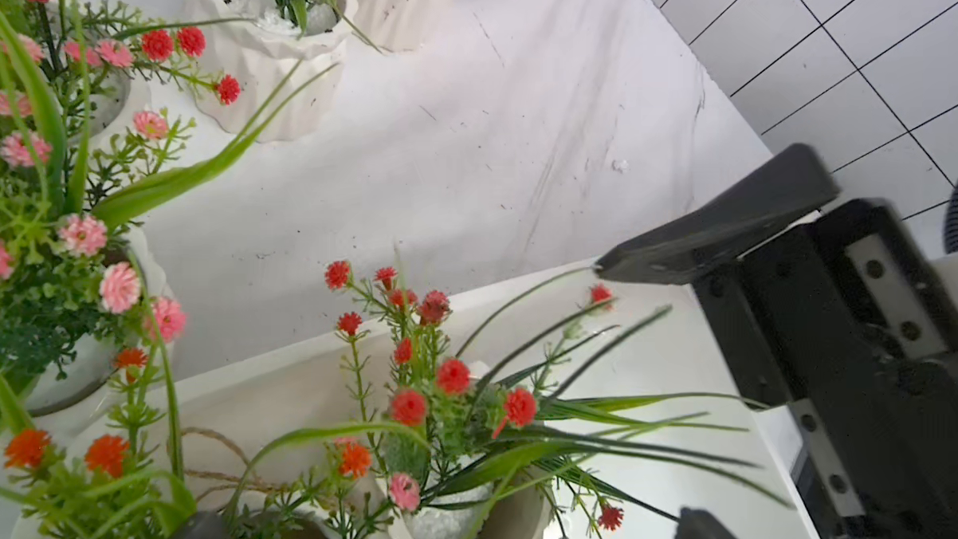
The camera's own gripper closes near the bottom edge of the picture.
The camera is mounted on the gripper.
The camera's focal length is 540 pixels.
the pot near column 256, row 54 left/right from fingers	Left by 9 centimetres.
